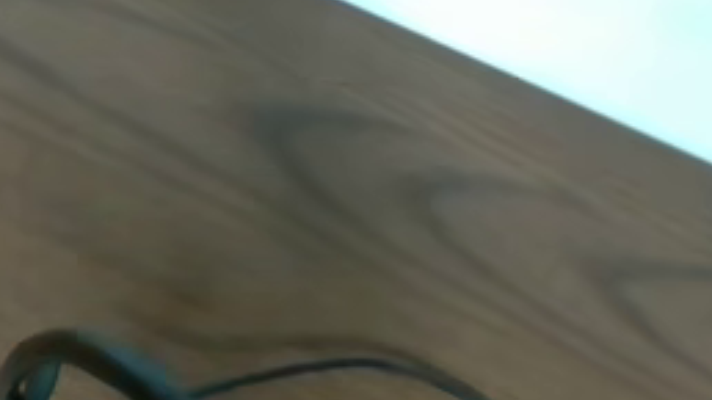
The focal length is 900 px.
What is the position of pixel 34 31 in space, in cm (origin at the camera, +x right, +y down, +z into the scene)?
(-16.7, -8.7, 46.2)

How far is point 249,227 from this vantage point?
0.446 meters

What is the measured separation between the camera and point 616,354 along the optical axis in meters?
0.478

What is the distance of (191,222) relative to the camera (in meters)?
0.438

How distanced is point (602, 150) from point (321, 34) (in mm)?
175

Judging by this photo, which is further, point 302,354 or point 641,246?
point 641,246

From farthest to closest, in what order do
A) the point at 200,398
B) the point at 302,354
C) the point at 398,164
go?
1. the point at 398,164
2. the point at 302,354
3. the point at 200,398

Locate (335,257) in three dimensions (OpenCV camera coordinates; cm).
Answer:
(-1.2, 3.0, 45.3)

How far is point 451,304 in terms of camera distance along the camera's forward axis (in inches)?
18.15

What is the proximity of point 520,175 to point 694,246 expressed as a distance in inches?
4.26

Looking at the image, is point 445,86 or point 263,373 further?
point 445,86

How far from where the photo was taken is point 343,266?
45.2 cm

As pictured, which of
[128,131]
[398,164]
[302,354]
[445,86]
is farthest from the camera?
[445,86]

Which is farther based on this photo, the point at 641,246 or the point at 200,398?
the point at 641,246

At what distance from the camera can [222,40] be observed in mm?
495

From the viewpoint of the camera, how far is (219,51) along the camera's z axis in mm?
491

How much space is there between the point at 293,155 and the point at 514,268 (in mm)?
130

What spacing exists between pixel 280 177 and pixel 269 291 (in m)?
0.064

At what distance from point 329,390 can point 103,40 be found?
218 millimetres

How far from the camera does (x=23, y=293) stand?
39.5 cm

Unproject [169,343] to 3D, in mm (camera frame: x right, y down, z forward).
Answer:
(-87, 66, 405)

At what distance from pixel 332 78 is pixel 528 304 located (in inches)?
6.35

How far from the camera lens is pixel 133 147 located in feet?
1.468
